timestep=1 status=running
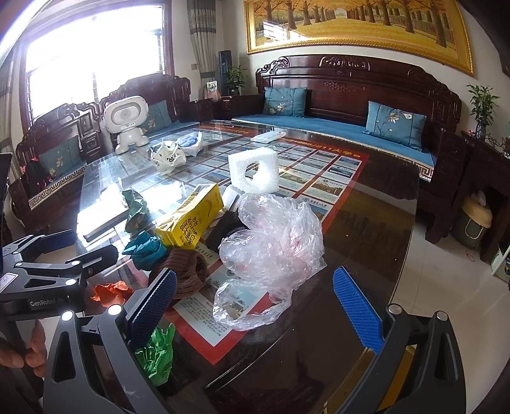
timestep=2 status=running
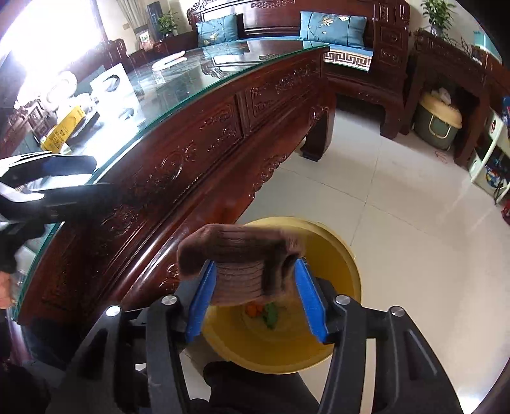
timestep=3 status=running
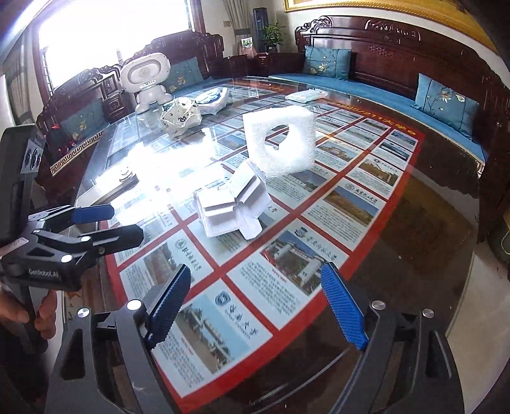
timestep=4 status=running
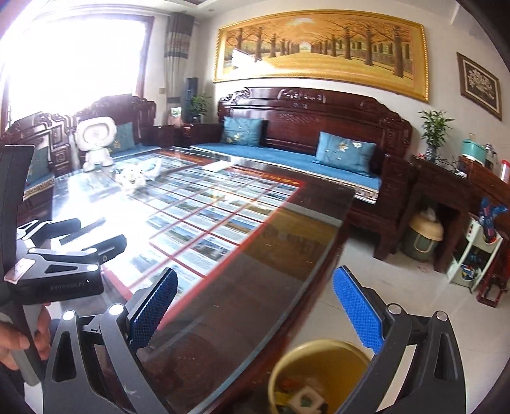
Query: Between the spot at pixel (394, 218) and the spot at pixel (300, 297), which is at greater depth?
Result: the spot at pixel (394, 218)
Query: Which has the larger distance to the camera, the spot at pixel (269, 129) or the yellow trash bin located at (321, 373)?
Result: the spot at pixel (269, 129)
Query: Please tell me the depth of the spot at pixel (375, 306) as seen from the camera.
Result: 68 millimeters
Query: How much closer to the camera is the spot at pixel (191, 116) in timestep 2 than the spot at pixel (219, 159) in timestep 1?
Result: 359 millimeters
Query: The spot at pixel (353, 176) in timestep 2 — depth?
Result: 745 millimeters
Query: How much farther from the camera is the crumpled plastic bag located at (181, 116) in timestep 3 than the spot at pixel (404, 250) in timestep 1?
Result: 167 millimeters
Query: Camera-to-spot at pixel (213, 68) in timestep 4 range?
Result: 2044 millimeters
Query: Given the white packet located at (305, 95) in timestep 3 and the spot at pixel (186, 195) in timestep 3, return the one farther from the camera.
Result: the white packet located at (305, 95) in timestep 3
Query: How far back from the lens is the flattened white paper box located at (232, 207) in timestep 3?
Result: 213 millimeters
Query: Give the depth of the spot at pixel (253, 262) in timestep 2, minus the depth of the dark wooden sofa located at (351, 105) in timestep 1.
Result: -1225 millimeters
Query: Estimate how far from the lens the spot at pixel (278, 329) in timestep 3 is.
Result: 136 millimeters
